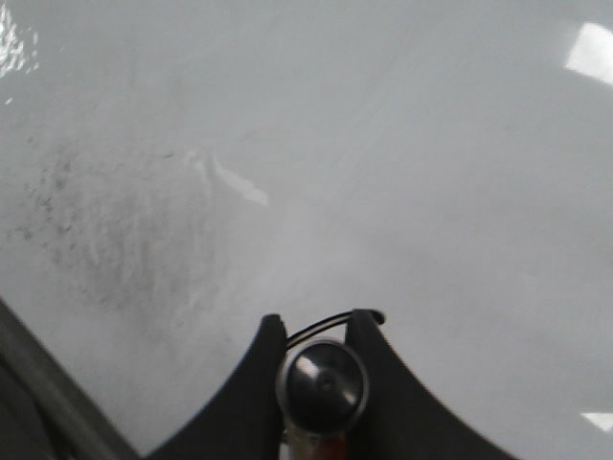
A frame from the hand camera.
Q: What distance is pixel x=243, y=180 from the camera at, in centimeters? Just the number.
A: 22.4
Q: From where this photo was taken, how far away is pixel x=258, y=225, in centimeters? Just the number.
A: 21.8
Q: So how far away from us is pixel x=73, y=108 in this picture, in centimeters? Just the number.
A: 27.1
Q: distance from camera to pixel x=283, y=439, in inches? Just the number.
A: 2.6
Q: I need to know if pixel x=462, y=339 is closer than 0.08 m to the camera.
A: no
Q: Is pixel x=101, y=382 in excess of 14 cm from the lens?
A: yes
